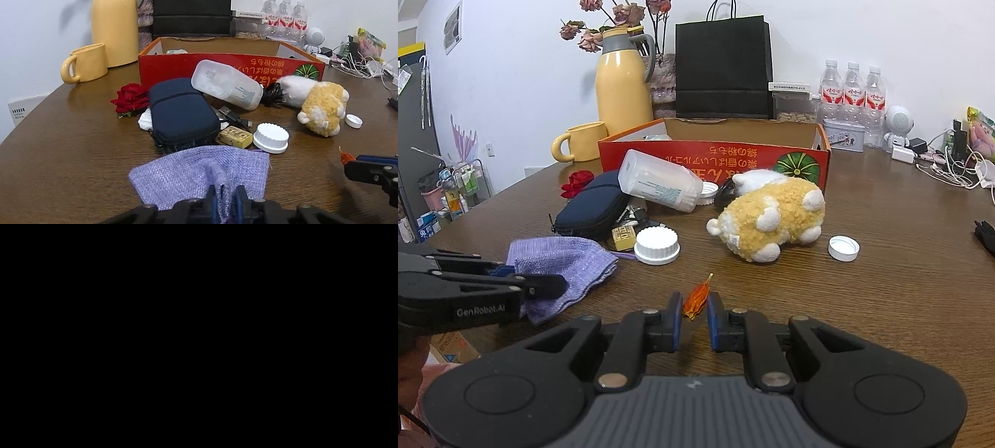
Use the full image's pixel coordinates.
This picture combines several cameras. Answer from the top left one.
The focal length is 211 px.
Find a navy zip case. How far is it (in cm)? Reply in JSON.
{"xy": [181, 113], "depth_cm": 22.2}
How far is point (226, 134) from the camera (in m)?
0.231
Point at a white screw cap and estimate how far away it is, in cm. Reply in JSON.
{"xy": [270, 138], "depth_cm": 22.2}
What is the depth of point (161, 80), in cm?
31.8
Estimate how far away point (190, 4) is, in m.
0.566
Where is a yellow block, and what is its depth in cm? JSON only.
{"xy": [236, 137], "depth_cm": 22.5}
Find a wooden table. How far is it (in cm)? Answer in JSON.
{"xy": [71, 164], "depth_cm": 18.8}
